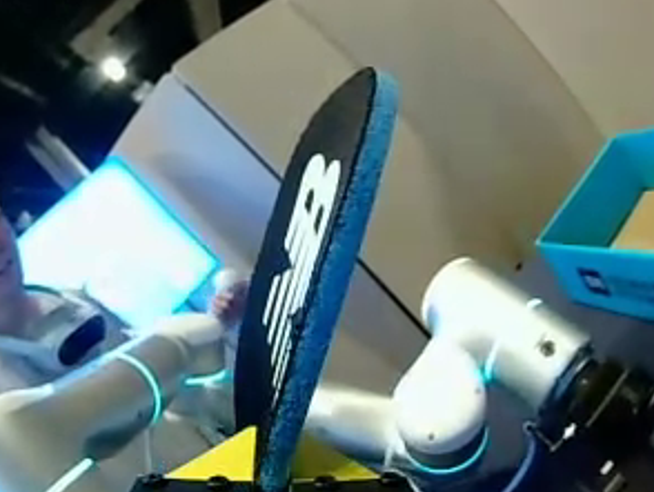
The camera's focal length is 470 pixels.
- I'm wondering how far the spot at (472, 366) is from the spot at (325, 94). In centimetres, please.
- 166.8 cm.
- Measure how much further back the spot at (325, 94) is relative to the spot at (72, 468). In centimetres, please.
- 161.9 cm.
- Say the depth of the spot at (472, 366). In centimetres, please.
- 44.7 cm.
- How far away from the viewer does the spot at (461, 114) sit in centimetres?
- 206.1 cm.
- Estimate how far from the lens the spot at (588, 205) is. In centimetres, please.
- 76.3 cm.
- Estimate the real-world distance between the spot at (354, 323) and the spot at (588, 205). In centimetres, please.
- 129.3 cm.
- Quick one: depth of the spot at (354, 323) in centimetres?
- 193.8 cm.
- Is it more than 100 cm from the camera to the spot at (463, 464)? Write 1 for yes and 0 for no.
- 0
